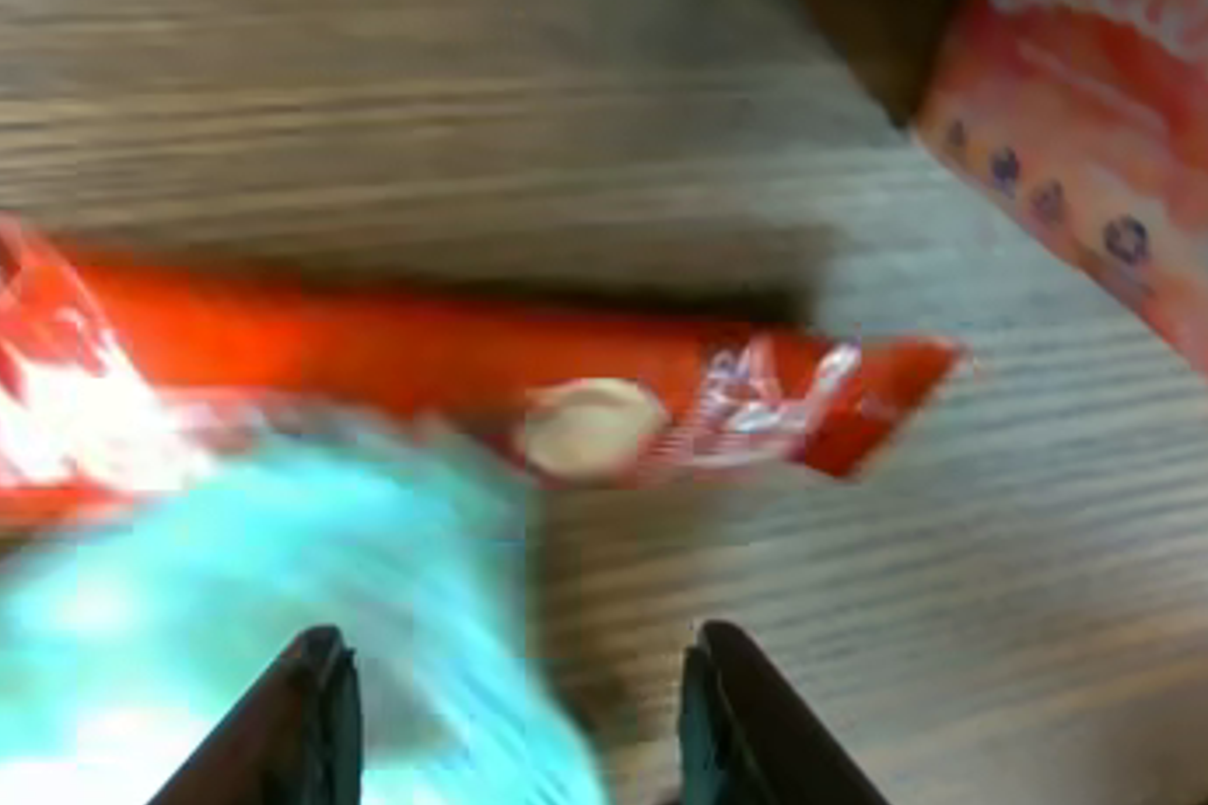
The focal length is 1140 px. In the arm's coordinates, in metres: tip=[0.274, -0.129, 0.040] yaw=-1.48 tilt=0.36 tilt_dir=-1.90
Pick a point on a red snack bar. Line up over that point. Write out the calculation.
Red snack bar: pixel (281, 386)
Going straight down, the gripper lands at: (388, 354)
Offset right in the picture ~ -0.012 m
Offset up in the picture ~ -0.003 m
Picture right, in the arm's axes = (cos(yaw), sin(yaw)) = (cos(-1.48), sin(-1.48)) = (0.091, -0.996)
Picture up, in the arm's axes = (-sin(yaw), cos(yaw)) = (0.996, 0.091)
Move = offset right * picture right + offset up * picture up = -0.012 * (0.091, -0.996) + (-0.003) * (0.996, 0.091) = (-0.004, 0.012) m
Goal = tip + move = (0.274, -0.129) + (-0.004, 0.012) = (0.270, -0.117) m
Distance to move = sqrt((-0.004)**2 + 0.012**2) = 0.013 m
Lined up before moving (within 0.02 m)? 0.013 < 0.02, so yes
